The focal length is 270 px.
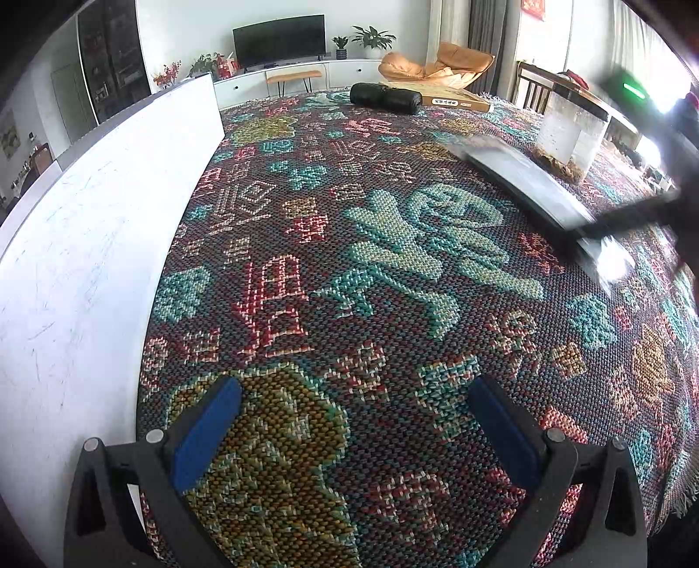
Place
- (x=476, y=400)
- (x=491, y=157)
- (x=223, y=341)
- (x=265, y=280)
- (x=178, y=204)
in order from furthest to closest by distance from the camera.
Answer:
(x=491, y=157)
(x=178, y=204)
(x=265, y=280)
(x=223, y=341)
(x=476, y=400)

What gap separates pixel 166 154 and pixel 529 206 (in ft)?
0.99

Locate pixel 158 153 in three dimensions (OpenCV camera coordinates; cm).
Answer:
(-14.1, -10.7, 13.5)

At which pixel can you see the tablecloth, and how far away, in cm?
(392,306), 13.4 cm

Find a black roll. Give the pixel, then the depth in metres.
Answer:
[387,97], 0.304 metres

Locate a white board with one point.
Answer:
[88, 244]

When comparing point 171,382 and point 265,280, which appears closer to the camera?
point 171,382

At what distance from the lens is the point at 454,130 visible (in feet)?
0.93

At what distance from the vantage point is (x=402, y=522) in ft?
0.25

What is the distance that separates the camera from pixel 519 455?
0.206ft

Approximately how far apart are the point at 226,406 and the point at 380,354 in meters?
0.07

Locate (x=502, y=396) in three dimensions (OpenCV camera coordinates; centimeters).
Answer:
(5.6, 3.6, 8.5)

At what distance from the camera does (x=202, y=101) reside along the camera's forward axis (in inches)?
7.92

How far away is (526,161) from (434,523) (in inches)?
13.77

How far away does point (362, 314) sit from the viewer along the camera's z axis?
13.0cm

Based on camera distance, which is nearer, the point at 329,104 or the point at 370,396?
the point at 370,396

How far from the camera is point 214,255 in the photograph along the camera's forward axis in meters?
0.15

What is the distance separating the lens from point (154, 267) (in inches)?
5.48

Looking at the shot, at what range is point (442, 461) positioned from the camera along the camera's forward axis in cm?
9.0

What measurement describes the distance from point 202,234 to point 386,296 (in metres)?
0.14
